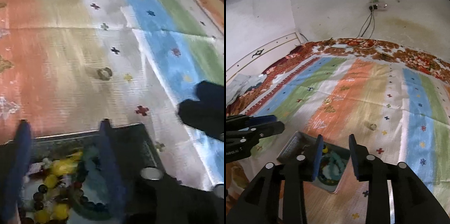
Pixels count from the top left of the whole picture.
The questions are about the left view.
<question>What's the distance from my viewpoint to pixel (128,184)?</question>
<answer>8.1 centimetres, roughly.</answer>
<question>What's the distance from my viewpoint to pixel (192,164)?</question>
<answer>32.3 centimetres, roughly.</answer>
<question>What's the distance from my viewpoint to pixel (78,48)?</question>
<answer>37.2 centimetres, roughly.</answer>
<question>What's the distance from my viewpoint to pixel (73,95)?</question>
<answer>32.3 centimetres, roughly.</answer>
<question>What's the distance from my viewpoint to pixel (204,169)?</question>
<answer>32.4 centimetres, roughly.</answer>
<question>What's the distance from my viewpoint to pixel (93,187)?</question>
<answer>25.9 centimetres, roughly.</answer>
